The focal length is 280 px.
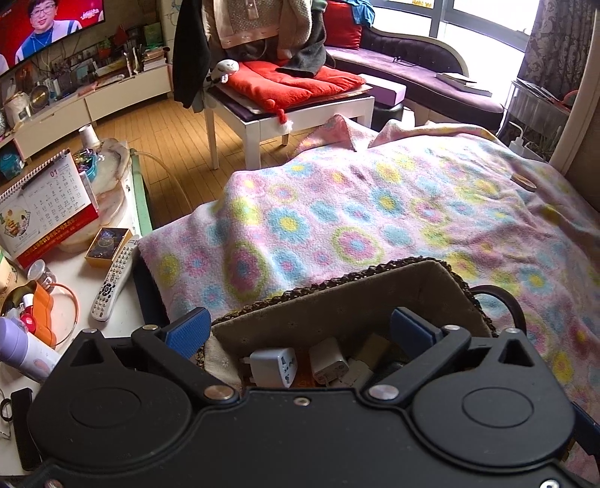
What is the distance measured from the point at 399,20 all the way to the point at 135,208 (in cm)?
207.0

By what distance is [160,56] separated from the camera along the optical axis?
5.131 ft

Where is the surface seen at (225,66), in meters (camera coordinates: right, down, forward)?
(-0.236, -0.549, 0.709)

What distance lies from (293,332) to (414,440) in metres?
0.211

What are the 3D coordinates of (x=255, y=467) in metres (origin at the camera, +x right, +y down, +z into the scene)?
(-0.009, 0.040, 0.039)

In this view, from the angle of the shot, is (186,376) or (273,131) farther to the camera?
(273,131)

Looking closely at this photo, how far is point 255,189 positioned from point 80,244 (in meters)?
0.428

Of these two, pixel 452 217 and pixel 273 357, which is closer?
pixel 273 357

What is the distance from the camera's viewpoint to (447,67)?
122.6cm

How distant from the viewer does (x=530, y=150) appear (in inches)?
27.37

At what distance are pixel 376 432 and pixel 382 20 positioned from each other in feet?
7.683

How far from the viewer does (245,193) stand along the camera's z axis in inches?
17.18

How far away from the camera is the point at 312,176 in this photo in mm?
497

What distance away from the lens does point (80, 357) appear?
6.7cm

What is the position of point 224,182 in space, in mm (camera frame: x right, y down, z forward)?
(-323, -262, 1110)

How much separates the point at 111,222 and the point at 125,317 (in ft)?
0.808

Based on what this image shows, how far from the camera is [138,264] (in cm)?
46.7

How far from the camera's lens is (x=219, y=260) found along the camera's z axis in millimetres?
377

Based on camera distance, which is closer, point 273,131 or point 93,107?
point 273,131

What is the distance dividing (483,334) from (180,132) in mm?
1668

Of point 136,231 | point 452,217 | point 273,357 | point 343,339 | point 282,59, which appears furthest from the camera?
point 282,59

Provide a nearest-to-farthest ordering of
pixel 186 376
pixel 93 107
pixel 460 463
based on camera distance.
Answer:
pixel 460 463
pixel 186 376
pixel 93 107

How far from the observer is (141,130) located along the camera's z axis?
1.496m
